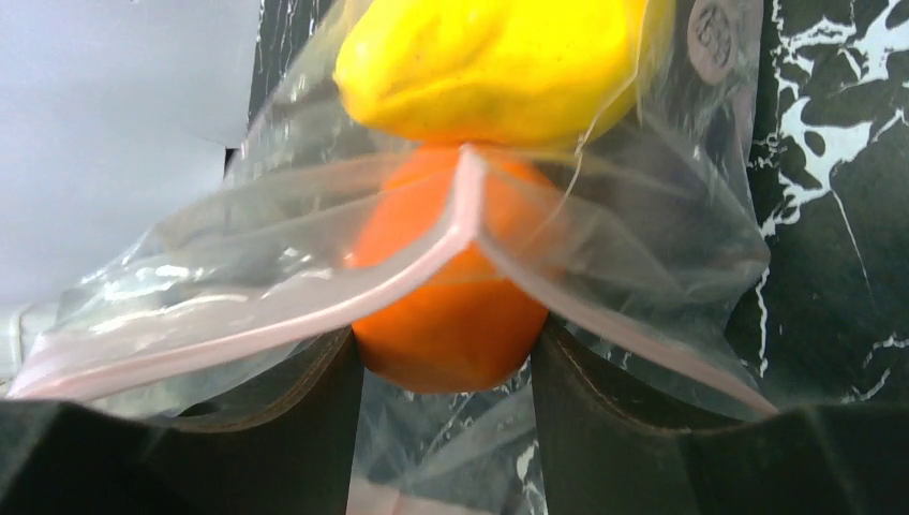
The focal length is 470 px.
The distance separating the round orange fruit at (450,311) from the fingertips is 3.9 centimetres.
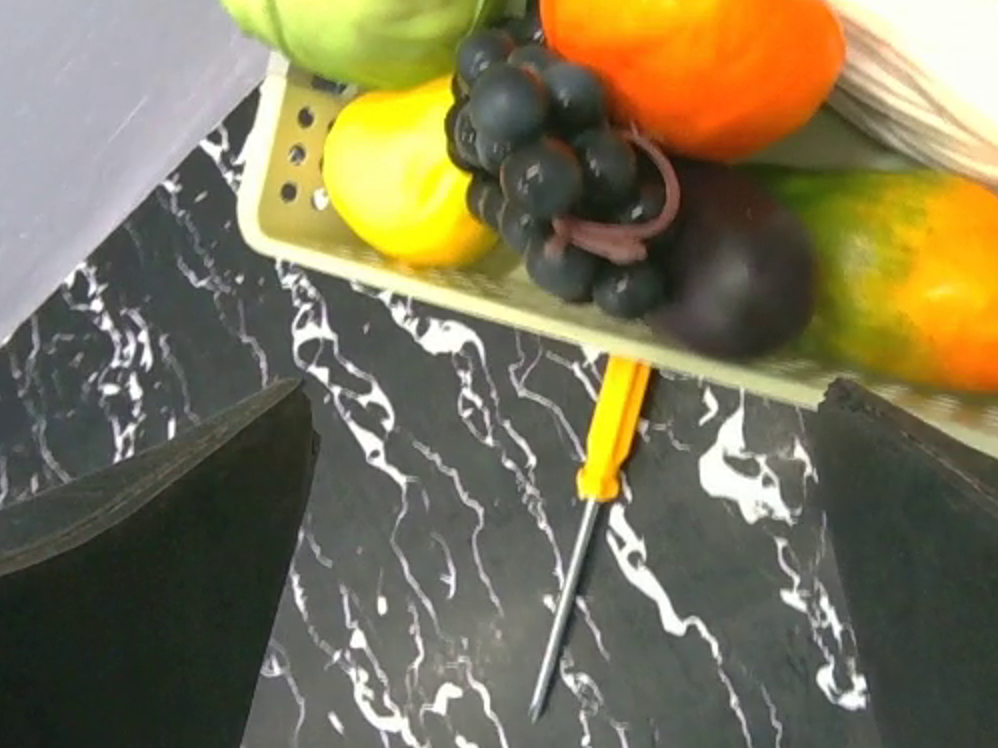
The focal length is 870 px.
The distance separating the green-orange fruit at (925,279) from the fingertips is 13.4 centimetres.
